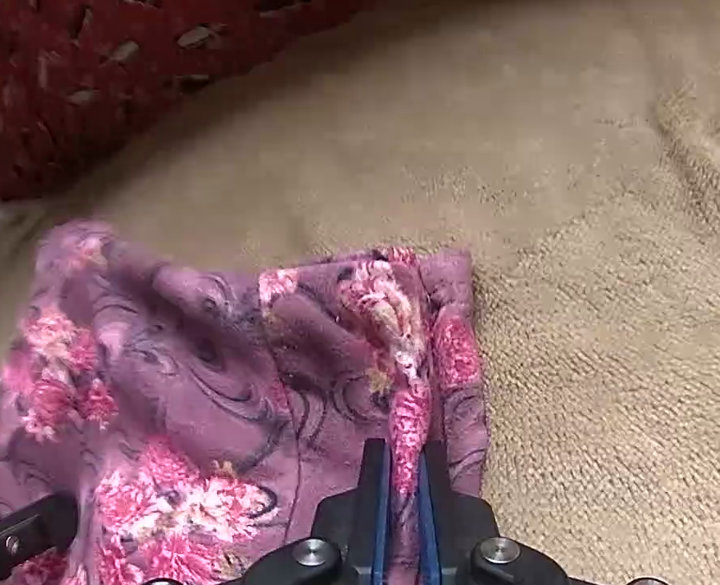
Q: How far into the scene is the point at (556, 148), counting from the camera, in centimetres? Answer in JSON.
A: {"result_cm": 16.4}
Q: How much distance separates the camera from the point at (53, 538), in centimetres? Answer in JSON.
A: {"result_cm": 14.4}
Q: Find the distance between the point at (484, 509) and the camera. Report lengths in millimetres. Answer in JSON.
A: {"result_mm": 91}
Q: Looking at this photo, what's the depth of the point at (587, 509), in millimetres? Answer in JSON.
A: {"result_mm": 103}
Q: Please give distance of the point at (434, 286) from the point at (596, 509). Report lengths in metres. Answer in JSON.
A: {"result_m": 0.080}
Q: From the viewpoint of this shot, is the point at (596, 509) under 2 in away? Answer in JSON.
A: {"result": false}
